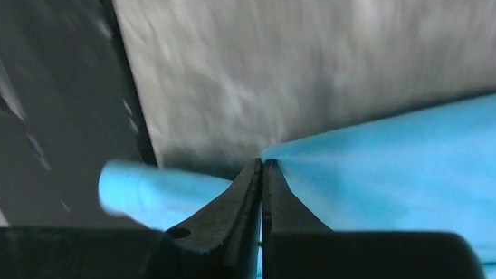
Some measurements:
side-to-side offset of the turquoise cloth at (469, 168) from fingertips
Maybe 0.090 metres right.
